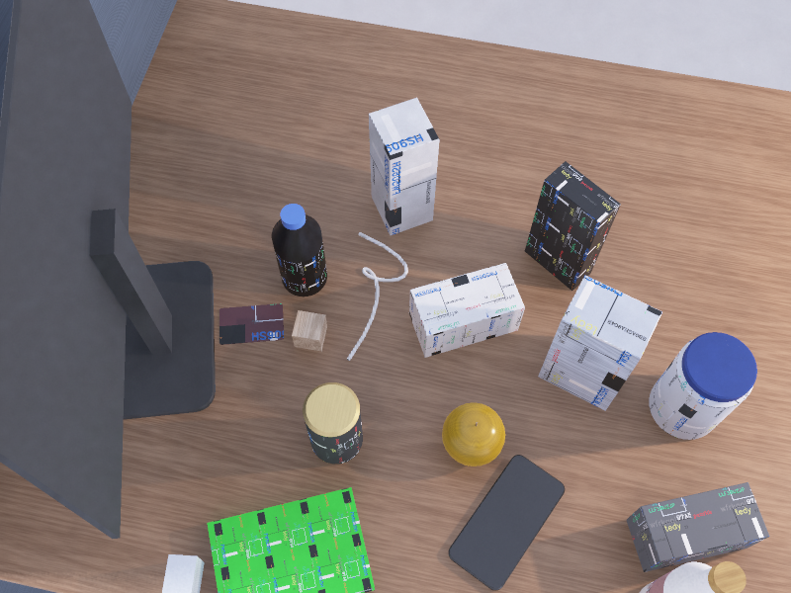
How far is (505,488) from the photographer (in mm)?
1082

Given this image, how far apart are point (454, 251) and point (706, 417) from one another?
1.330 feet

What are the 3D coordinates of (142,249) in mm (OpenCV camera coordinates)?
(-356, -66, 1239)

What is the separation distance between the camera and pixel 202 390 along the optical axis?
113.5 centimetres

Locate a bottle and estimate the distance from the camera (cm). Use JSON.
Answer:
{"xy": [300, 251], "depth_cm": 110.1}

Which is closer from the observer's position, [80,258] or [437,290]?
[80,258]

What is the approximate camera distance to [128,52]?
4.273ft

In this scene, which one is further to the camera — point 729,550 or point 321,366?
point 321,366

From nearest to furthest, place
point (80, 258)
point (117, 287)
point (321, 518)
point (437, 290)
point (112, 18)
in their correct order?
point (80, 258) → point (117, 287) → point (321, 518) → point (437, 290) → point (112, 18)

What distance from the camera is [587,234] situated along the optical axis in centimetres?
108.7

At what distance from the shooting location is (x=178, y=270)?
3.979 feet

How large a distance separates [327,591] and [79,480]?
33.9 centimetres

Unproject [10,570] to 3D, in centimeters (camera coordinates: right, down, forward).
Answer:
(-45.8, 32.6, 104.4)

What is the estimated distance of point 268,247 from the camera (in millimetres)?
1241

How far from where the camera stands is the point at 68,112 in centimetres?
89.6

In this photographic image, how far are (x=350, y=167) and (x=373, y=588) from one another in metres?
0.599

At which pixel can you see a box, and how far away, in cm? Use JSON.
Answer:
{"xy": [598, 342], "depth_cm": 99.4}

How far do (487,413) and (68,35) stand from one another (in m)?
0.633

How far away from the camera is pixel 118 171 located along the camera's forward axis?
42.31 inches
